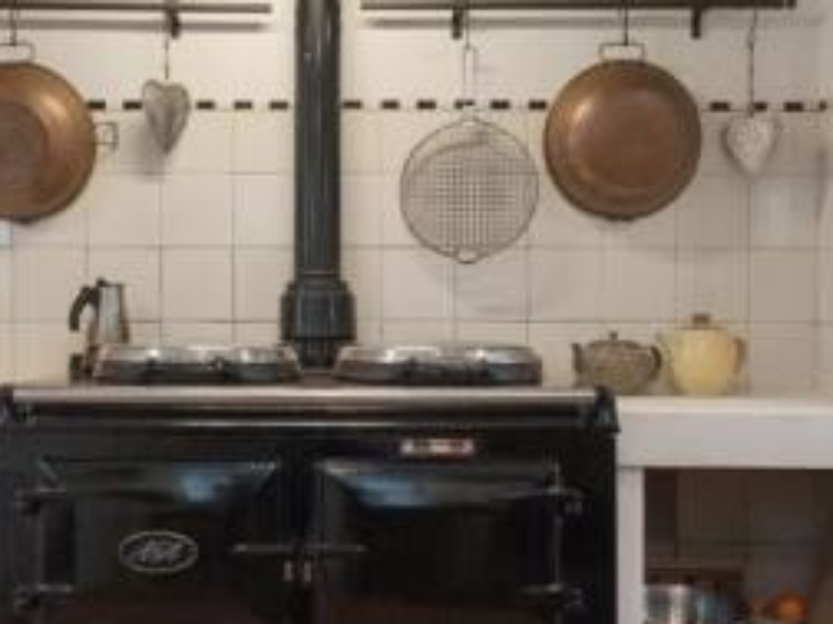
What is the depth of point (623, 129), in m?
2.583
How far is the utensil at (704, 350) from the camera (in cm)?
252.0
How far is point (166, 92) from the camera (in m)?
2.580
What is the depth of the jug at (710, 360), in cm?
252.0
